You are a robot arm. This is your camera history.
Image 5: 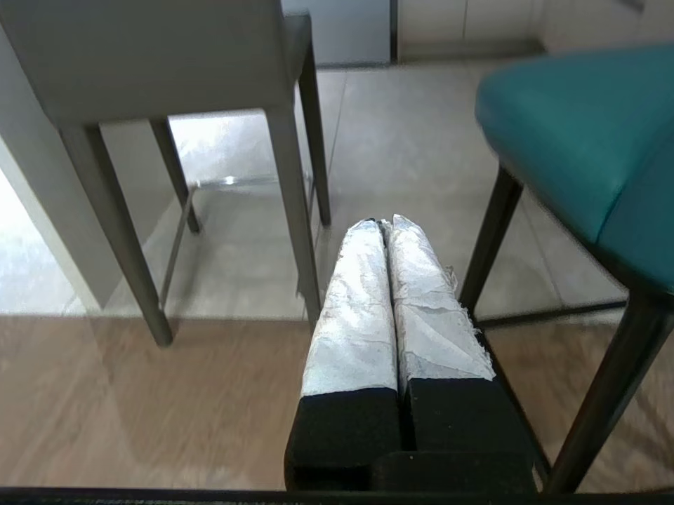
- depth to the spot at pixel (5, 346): 1087 millimeters
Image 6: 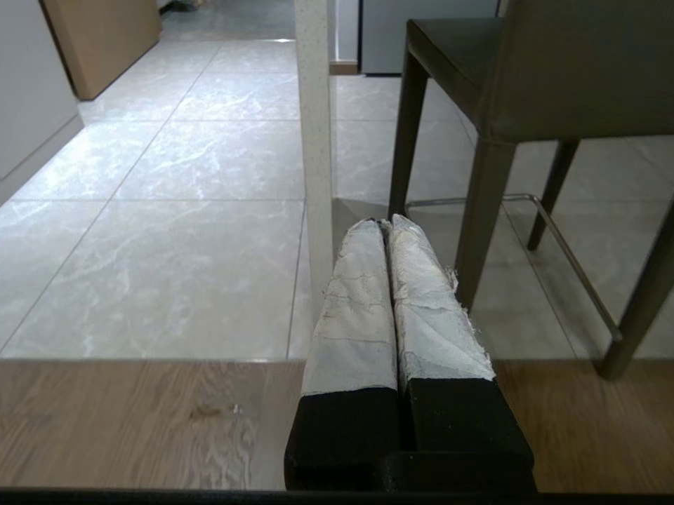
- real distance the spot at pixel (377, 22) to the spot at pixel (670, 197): 1467 millimeters
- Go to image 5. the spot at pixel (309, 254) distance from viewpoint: 890 millimeters
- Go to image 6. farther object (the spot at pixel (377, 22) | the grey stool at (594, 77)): The spot at pixel (377, 22)
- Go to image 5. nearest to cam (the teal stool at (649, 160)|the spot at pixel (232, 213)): The teal stool at (649, 160)
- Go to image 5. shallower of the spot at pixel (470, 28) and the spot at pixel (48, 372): The spot at pixel (48, 372)
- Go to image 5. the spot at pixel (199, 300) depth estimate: 1160 millimeters
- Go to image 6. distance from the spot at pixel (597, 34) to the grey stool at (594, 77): 48 millimeters
